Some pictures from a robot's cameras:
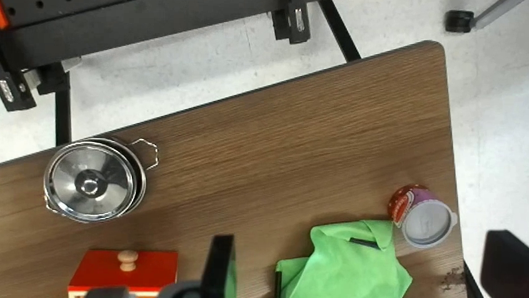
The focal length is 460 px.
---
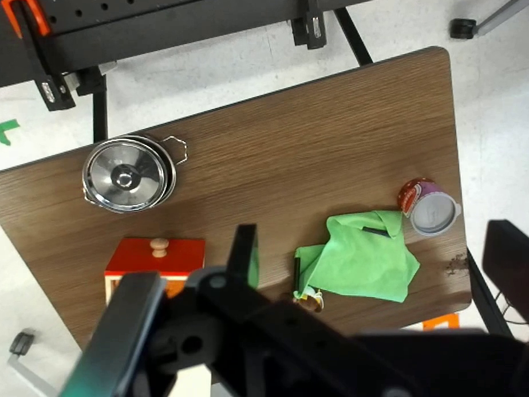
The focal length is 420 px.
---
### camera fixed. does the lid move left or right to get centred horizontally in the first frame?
right

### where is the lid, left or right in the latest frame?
left

